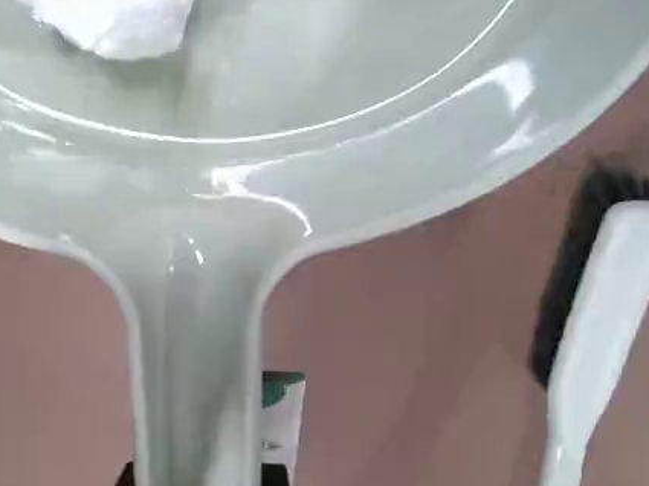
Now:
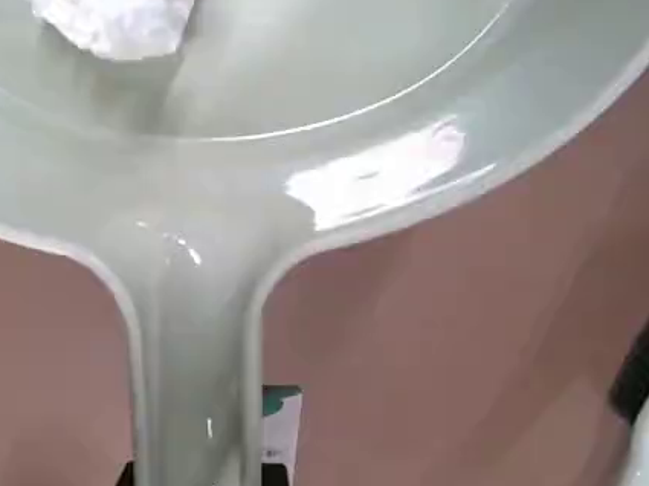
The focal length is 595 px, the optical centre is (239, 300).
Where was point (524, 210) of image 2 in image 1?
hidden
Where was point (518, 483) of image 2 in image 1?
[459, 467]
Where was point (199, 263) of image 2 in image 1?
moved
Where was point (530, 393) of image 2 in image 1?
[445, 375]
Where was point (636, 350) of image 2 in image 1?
[543, 312]
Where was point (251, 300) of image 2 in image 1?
moved
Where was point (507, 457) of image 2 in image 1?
[440, 443]
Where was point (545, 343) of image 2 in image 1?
[445, 321]
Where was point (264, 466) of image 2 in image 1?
on the gripper
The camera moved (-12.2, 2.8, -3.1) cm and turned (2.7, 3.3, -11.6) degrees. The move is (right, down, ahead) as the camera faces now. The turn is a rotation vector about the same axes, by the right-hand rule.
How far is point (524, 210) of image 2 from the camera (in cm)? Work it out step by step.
In image 1: hidden, so can't triangulate
Estimated depth ~ 41.8 cm
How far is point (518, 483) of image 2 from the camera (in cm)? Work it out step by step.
In image 1: (459, 467)
Lens distortion: small
Without the rotation = (459, 467) rotated by (-2.7, -3.3, 11.6) degrees = (384, 532)
Shift in x = 384 - 518 = -134 px
Pixels from centre = 384 - 239 = 145 px
Depth = (focal length * move right - pixels from centre * move ahead) / shift = (595 * (-12.2) - 145 * (-3.1)) / (-134) = (-7259 - (-449.5)) / (-134) = -6809.5 / (-134) = 50.8 cm
